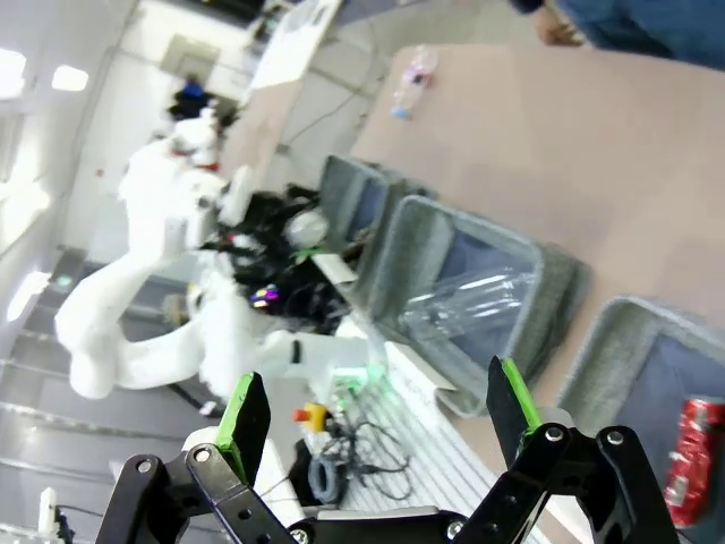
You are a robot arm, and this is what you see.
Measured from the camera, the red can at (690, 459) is 0.266 meters away.
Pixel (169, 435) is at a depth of 3.512 meters.
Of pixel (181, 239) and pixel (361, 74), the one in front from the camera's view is pixel (181, 239).
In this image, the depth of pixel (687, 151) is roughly 0.356 meters.
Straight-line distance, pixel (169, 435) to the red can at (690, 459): 4.130 meters.
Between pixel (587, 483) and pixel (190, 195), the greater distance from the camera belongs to pixel (190, 195).
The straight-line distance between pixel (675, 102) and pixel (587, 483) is 0.506 meters.
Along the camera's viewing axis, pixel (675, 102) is 0.368 meters out.
